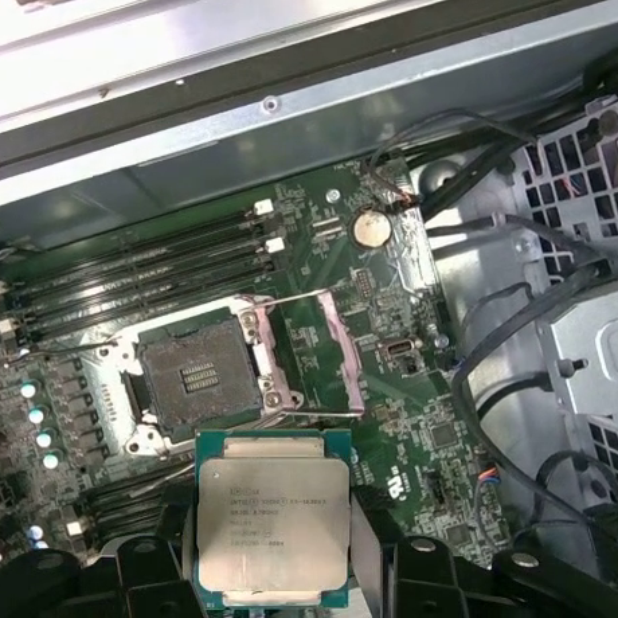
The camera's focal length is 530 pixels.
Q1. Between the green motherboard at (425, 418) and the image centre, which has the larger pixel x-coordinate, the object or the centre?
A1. The object.

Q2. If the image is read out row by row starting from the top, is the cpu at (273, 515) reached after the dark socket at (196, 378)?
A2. Yes.

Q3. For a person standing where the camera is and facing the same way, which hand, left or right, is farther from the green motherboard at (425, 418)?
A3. Left.

